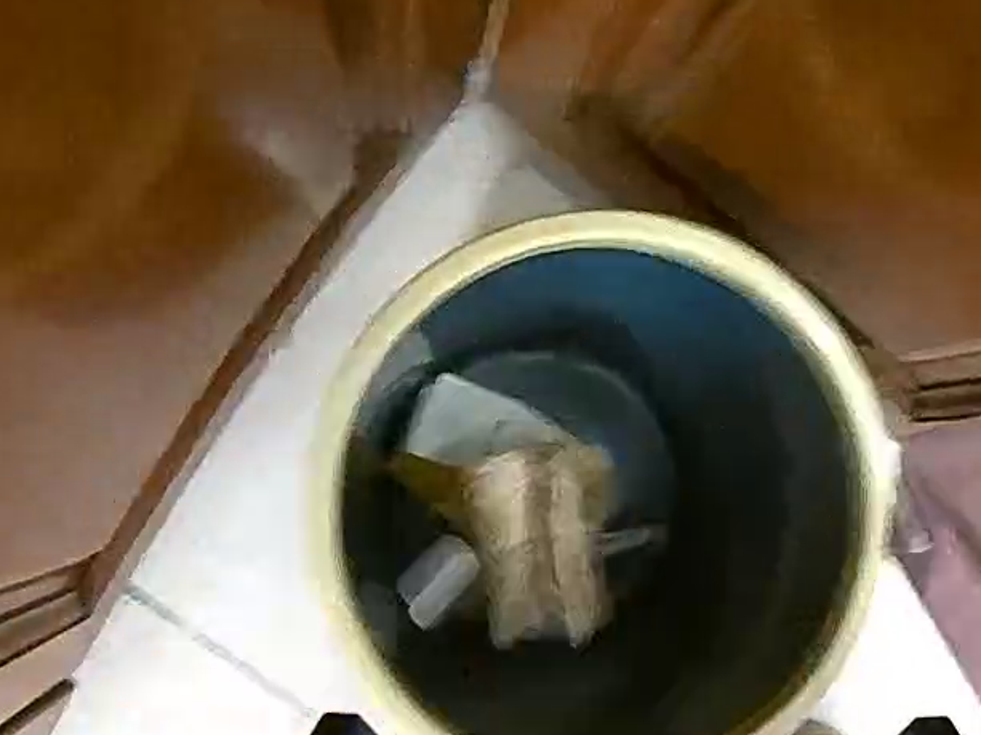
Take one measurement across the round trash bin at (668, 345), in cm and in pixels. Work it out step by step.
Physical span ≈ 23.3 cm
Edge pixels: (324, 414), (871, 596)
Span in pixels = √((871 - 324)² + (596 - 414)²) = 576 px
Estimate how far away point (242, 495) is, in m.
0.565
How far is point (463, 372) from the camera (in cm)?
54.9
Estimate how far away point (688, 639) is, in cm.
50.6
